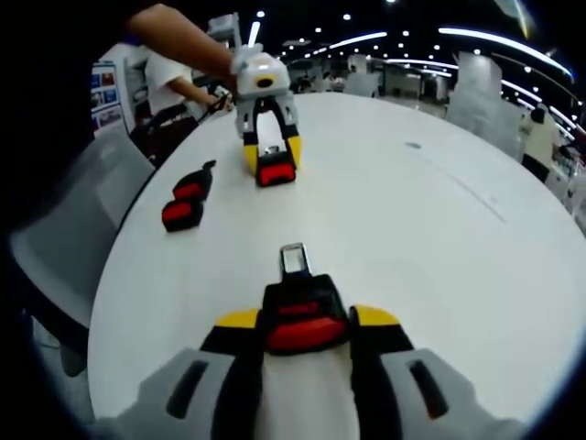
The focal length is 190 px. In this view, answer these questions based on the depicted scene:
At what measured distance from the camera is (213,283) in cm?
14.9

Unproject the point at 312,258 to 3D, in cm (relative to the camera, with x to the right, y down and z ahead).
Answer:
(1.0, 2.9, 16.3)

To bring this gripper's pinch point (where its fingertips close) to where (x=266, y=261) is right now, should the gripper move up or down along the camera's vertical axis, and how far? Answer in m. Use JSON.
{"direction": "up", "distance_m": 0.029}

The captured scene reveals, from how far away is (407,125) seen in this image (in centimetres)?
50.3

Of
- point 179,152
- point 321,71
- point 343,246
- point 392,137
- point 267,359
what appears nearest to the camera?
point 267,359

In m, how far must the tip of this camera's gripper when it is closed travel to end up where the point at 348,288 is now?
0.037

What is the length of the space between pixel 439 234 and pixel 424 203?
52 mm

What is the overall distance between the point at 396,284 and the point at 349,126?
1.522ft

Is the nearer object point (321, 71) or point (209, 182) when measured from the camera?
point (209, 182)

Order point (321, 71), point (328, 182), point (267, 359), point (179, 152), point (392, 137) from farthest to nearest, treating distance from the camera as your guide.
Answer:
1. point (321, 71)
2. point (179, 152)
3. point (392, 137)
4. point (328, 182)
5. point (267, 359)

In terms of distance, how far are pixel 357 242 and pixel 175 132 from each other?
4.272ft

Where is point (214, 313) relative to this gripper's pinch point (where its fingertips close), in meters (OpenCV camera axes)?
(-0.071, 0.007, 0.003)

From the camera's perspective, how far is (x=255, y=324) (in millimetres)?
85

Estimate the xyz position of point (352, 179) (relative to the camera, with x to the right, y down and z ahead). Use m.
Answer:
(0.071, -0.061, 0.252)

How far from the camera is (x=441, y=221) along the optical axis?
0.584 ft

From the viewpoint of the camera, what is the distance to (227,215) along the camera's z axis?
0.216 m

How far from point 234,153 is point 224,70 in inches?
7.26

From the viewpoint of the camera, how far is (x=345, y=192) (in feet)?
0.757

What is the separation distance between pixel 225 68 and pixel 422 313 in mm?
406

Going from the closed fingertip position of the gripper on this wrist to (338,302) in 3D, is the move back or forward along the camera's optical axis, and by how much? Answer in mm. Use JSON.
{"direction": "back", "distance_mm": 21}

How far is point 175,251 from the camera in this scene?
0.591ft

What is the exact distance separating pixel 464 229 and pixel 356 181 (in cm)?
15.6

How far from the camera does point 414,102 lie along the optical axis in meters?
4.024

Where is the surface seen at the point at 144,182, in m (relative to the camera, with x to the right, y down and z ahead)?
(-0.391, -0.104, 0.358)

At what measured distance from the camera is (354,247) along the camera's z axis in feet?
0.546

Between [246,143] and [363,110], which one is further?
[363,110]

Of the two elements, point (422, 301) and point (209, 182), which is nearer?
point (422, 301)
